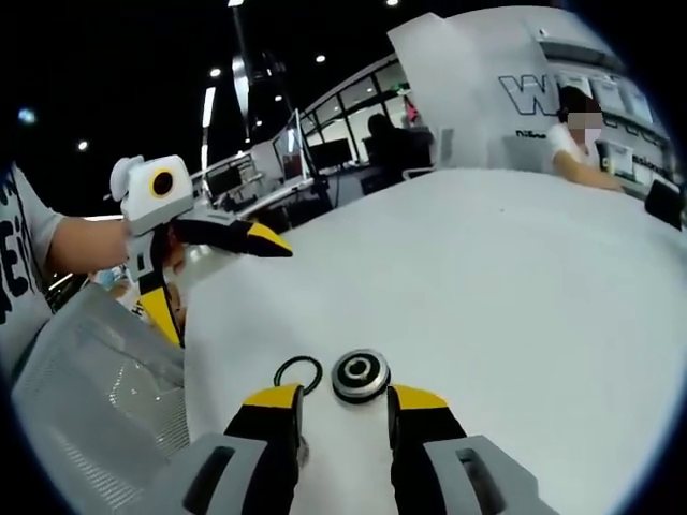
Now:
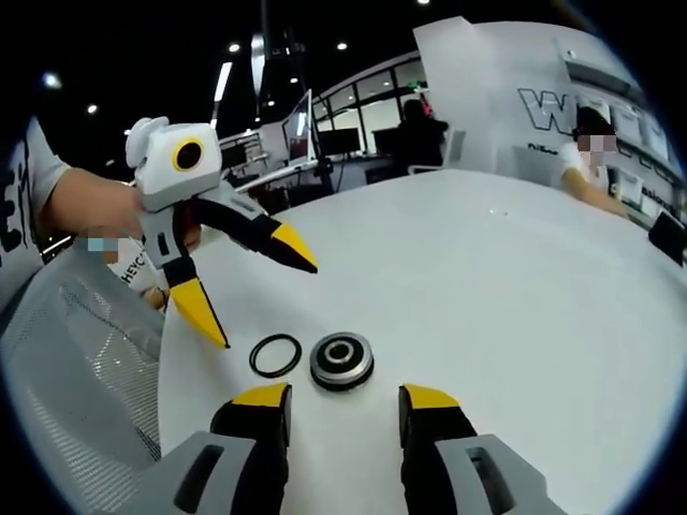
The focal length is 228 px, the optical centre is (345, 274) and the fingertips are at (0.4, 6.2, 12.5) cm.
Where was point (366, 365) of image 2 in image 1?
[383, 378]
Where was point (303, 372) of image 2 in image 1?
[325, 389]
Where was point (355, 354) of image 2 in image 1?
[372, 369]
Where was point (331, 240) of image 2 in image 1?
[333, 254]
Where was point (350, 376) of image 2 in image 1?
[369, 390]
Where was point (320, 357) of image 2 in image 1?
[340, 374]
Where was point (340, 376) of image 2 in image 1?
[360, 390]
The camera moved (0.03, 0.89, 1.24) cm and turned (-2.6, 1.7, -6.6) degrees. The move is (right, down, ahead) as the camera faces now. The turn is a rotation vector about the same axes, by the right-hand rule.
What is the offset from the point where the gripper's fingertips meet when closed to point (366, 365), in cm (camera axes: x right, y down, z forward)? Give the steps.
Match in image 1: (383, 378)
Lens distortion: small
Without the rotation = (383, 378) rotated by (2.6, -1.7, 6.6) degrees = (364, 369)
Parallax in y = 369 - 365 = 4 px, too small to triangulate
Estimated depth ≈ 13.6 cm
Right of the camera ≈ 1.4 cm
Down from the camera ≈ 5.8 cm
From the fingertips = (right, down, depth) - fingertips = (1.4, 5.8, 13.6) - (0.4, 6.2, 12.5) = (1.0, -0.4, 1.1) cm
Is that point where the fingertips would close? maybe
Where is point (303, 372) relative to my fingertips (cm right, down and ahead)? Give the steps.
Match in image 1: (325, 389)
Lens distortion: small
Without the rotation = (325, 389) rotated by (2.6, -1.7, 6.6) degrees = (306, 373)
Parallax in x = 306 - 303 = 3 px, too small to triangulate
Estimated depth ≈ 15.6 cm
Right of the camera ≈ -3.1 cm
Down from the camera ≈ 7.3 cm
From the fingertips = (right, down, depth) - fingertips = (-3.1, 7.3, 15.6) - (0.4, 6.2, 12.5) = (-3.5, 1.1, 3.1) cm
Is that point where the fingertips would close? no
